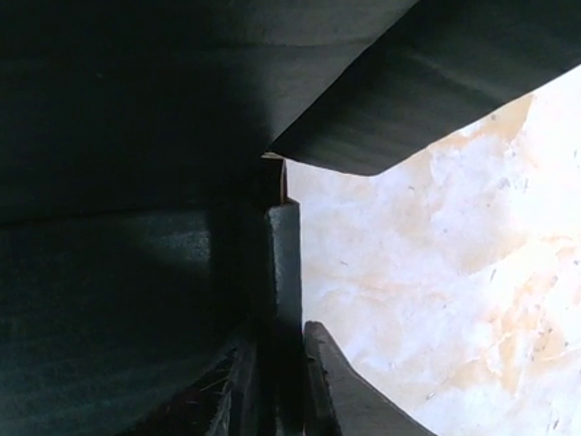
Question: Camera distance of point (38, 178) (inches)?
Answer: Approximately 4.4 in.

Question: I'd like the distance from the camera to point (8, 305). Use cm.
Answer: Roughly 12.9 cm.

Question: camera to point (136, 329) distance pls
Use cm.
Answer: Looks like 14.1 cm.

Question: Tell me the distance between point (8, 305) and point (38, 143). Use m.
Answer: Estimated: 0.049 m.

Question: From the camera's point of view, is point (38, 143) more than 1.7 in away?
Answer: yes

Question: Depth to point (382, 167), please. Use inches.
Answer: Depth: 5.4 in.

